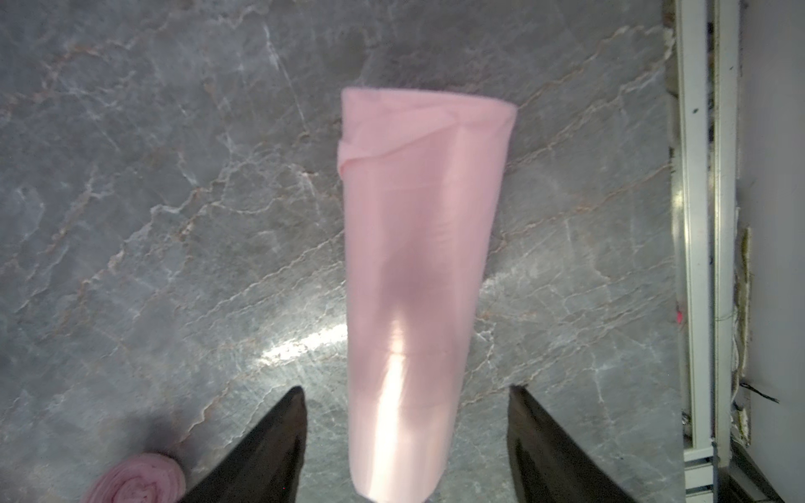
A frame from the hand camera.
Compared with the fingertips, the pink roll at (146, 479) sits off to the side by 14.1 centimeters left.
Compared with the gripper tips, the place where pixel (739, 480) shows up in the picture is lower.
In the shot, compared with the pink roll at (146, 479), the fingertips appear higher.
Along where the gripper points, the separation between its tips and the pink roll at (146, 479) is 2.1 centimeters.
